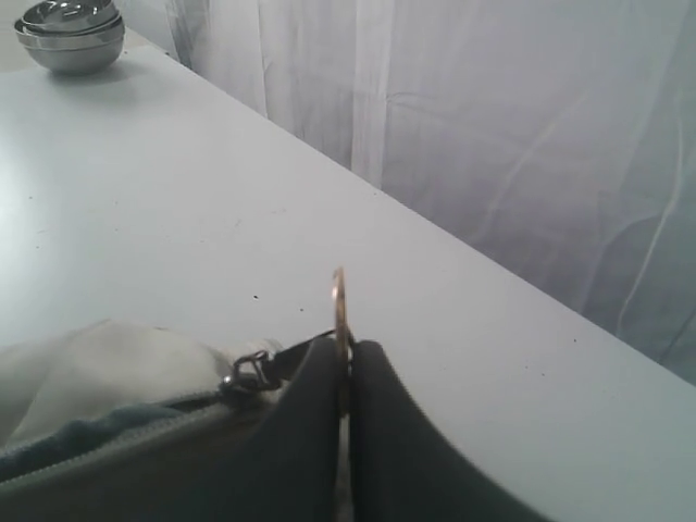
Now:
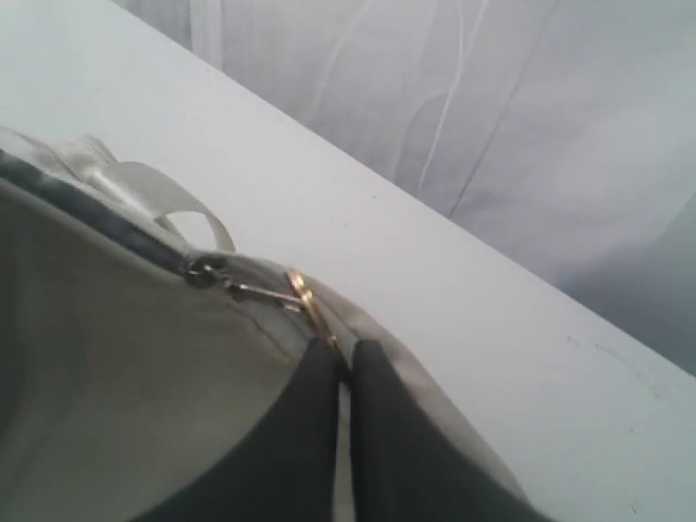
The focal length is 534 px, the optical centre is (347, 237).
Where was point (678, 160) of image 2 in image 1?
out of view
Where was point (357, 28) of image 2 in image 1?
[545, 146]
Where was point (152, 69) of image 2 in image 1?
[316, 191]
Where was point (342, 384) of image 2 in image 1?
on the gripper
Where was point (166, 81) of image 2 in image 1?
[330, 203]
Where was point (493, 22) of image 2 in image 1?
out of view
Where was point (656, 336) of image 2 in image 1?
out of view
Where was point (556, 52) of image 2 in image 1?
out of view
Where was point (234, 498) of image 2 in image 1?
on the gripper
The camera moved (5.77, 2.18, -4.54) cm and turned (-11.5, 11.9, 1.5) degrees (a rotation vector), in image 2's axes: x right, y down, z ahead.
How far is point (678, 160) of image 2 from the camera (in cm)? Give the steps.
Match in image 1: out of view, so can't triangulate
Depth by eye ≈ 38.5 cm
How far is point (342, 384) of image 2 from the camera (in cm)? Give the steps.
Match in image 1: it moves with the camera, so can't triangulate
Depth by eye ≈ 10.2 cm
